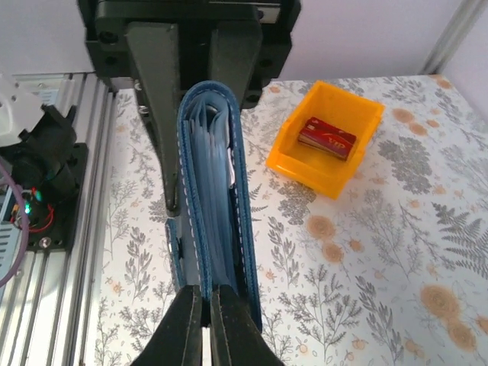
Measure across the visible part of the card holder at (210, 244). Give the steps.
True size ≈ 5.8 cm
Edge pixels: (194, 85), (215, 287)
Size in pixels = √((215 − 194)² + (287 − 85)²) = 203 px
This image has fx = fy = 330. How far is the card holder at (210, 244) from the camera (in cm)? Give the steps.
Depth = focal length × true size / size in pixels = 330 × 5.8 / 203 = 9.4 cm
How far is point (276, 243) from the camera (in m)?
0.469
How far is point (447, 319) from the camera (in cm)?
40.9
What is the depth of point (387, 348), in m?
0.389
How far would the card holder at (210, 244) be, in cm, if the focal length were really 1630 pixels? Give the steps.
Depth = focal length × true size / size in pixels = 1630 × 5.8 / 203 = 46.6 cm
